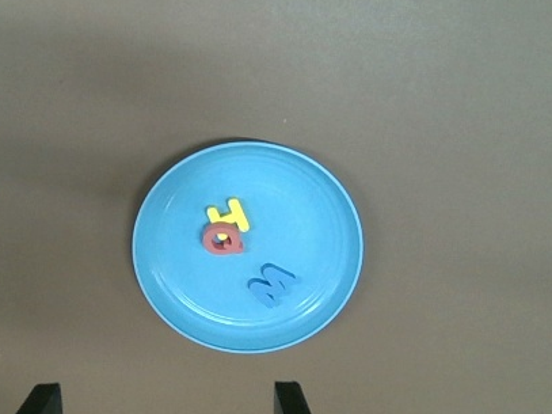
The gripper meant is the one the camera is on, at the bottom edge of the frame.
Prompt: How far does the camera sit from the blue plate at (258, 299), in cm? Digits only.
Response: 48.4

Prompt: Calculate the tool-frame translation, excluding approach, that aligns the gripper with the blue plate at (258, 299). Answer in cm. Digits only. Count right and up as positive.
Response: 6.5, -5.9

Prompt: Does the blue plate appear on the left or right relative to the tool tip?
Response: right

